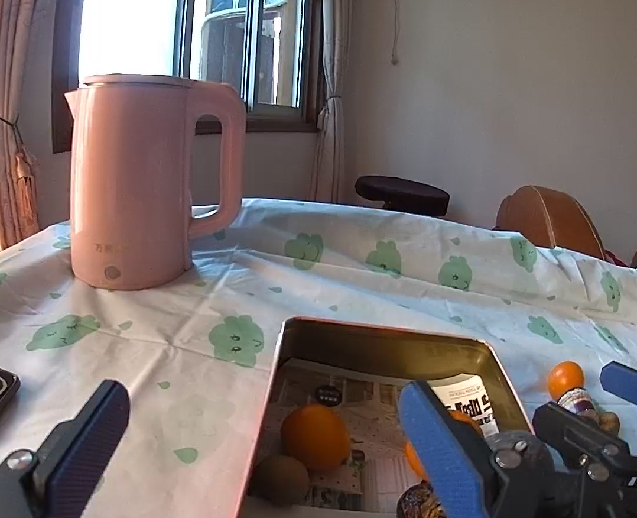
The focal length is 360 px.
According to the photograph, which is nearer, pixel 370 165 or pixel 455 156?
pixel 455 156

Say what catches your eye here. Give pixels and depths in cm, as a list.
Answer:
- kiwi (282,479): 14.5 cm
- kettle (137,181): 30.3 cm
- tin (392,341): 24.4 cm

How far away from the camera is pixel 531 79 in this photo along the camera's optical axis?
6.372 feet

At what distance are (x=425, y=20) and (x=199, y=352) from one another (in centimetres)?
270.1

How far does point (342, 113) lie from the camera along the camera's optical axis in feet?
7.544

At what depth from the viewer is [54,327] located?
243mm

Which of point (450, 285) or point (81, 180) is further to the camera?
point (450, 285)

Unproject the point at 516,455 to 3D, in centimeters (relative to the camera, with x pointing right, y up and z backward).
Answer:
(5.0, -4.5, -6.8)

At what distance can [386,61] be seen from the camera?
7.544 feet

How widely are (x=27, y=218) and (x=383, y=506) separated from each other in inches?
35.97

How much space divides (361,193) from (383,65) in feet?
3.383

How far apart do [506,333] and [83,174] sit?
454 mm

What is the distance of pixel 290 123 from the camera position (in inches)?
79.48

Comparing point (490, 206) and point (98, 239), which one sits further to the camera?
point (490, 206)

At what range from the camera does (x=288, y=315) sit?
32.0cm

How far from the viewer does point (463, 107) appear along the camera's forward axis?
2.206m

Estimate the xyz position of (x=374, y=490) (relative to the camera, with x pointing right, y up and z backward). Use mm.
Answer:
(34, -122, -164)

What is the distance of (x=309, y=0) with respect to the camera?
1944 mm
